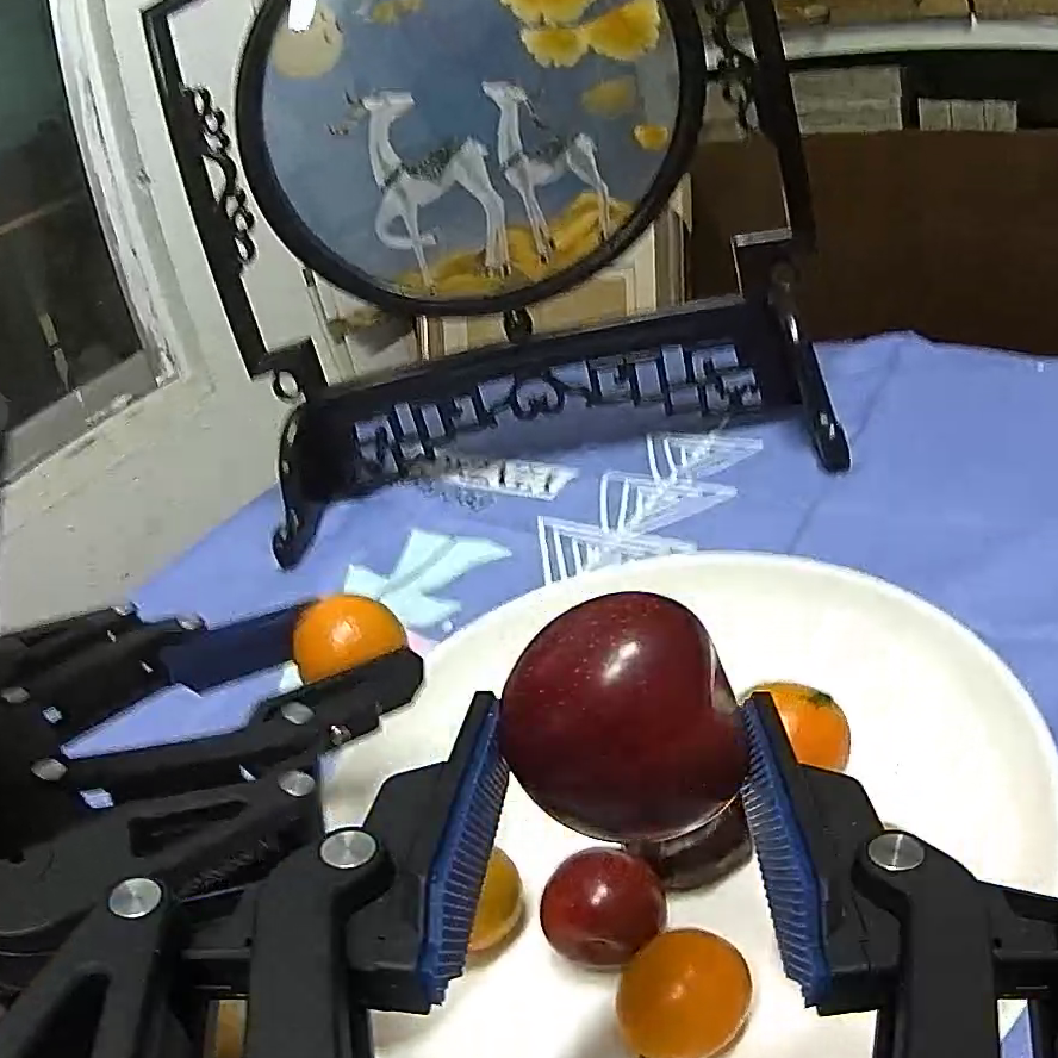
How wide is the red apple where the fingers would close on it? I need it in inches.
1.4
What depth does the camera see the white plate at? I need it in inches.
9.5
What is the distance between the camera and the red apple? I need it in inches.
4.0
